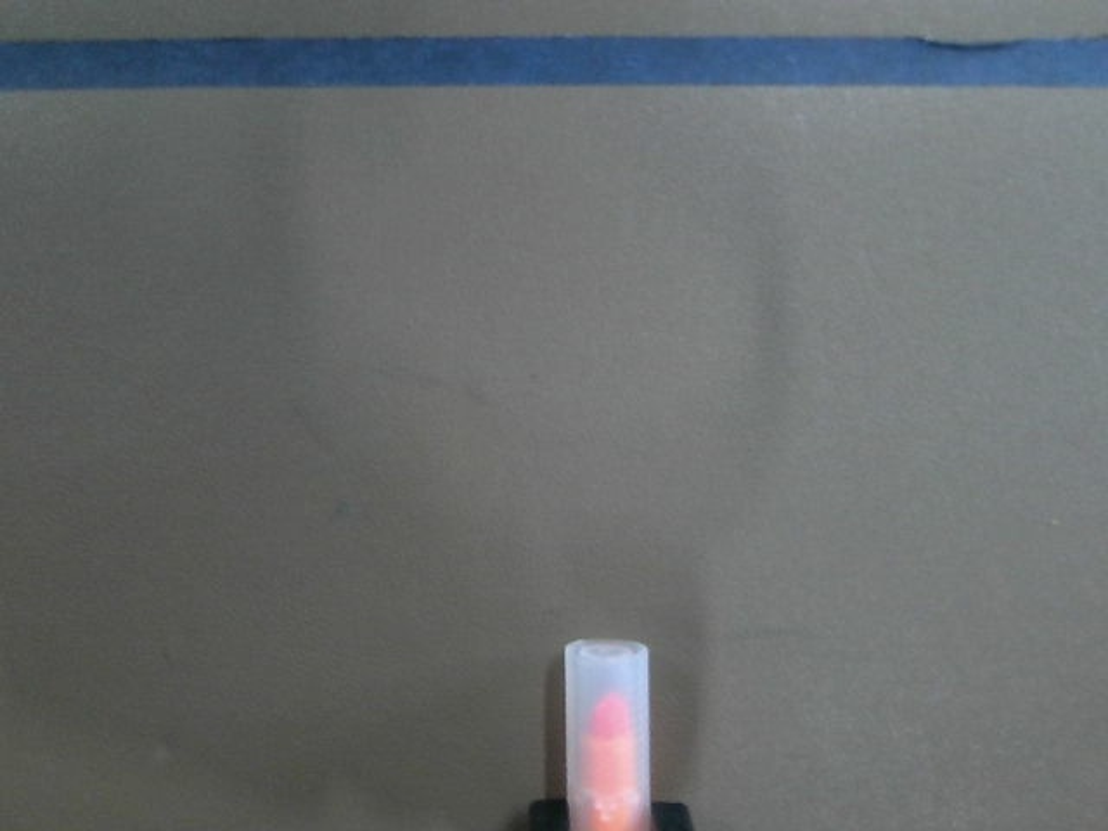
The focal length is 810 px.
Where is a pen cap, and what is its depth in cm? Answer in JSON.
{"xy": [606, 670], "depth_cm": 14.8}
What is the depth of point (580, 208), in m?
0.16
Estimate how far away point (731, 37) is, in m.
0.16
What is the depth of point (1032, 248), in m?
0.16
